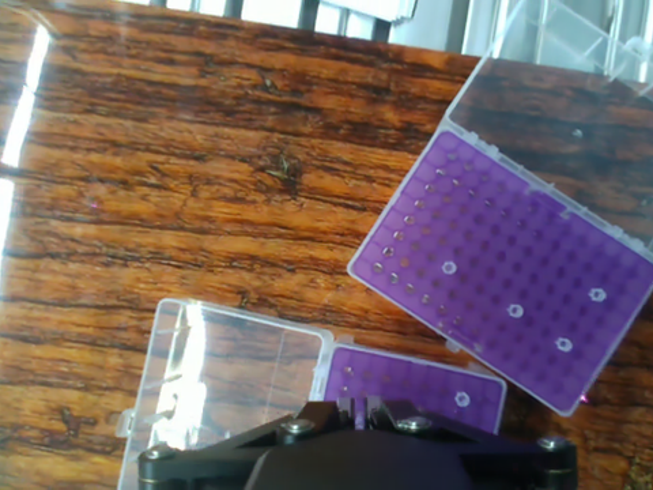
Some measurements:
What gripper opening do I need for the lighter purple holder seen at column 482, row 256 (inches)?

3.1 in, roughly.

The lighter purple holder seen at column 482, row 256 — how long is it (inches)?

Best guess, 4.8 in.

